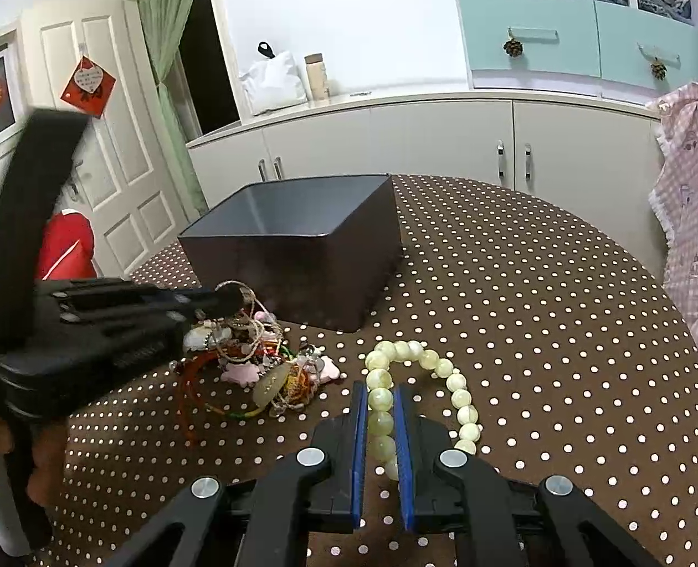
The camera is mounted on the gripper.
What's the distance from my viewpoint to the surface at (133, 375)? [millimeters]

The camera sees the surface at (133, 375) at a depth of 97 mm.

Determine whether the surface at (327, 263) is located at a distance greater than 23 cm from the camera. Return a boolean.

False

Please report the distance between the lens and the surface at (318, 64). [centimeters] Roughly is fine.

The surface at (318, 64) lies at roughly 111 cm from the camera.

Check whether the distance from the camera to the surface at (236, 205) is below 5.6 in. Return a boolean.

False

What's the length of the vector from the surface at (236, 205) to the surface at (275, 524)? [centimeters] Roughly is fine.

From the surface at (236, 205) to the surface at (275, 524) it is 24 cm.

